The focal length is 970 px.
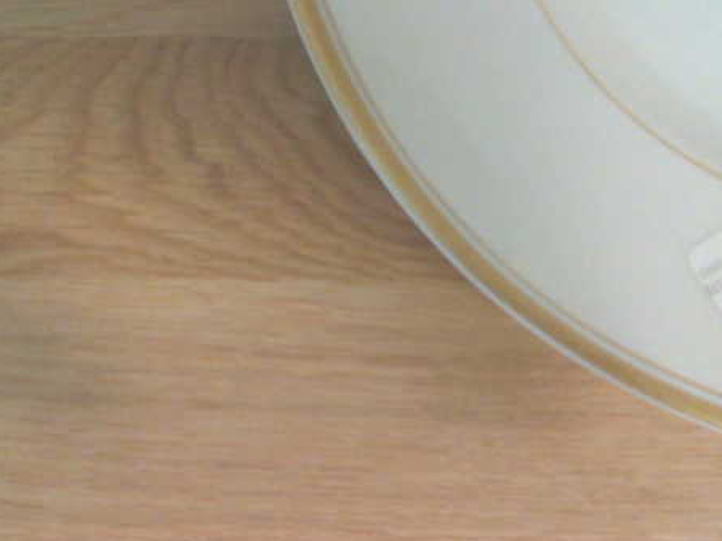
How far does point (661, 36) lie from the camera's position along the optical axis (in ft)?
0.68

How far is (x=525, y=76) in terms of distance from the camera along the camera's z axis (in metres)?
0.20

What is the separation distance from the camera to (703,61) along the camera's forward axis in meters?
0.21

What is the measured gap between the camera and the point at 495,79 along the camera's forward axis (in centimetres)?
19.4

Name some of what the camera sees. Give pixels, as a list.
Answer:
- round white plate (543, 176)

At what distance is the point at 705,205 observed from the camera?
0.20 metres

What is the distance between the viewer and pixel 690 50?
0.21 meters
